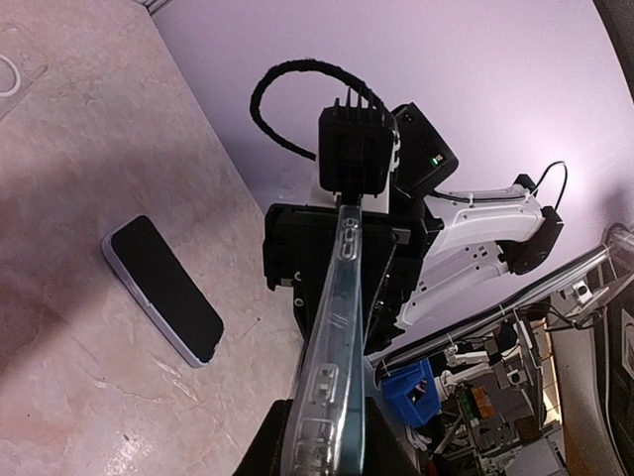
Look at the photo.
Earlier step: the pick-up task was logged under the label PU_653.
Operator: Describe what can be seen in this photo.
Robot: A flat, rounded rectangular object with a black top and pale sides lies on a light, marbled surface, close to a black gripper. A pale robot arm with dark joints and cables is behind the gripper. A blue container and some cluttered equipment are in the background at the lower right.
Operator: Which is farther out, pixel (509, 20) or pixel (541, 290)?
Robot: pixel (541, 290)
Operator: Please tell me the depth of pixel (331, 374) as seen from the camera. Use inches.
Robot: 3.3
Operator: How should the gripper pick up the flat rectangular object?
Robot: Grip it gently by its long sides
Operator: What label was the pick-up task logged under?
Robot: The pick-up task was logged under the label PU_653.
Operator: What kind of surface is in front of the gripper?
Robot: A pale, marbled-looking tabletop
Operator: the depth at the point at (337, 327) in inches?
Robot: 3.9
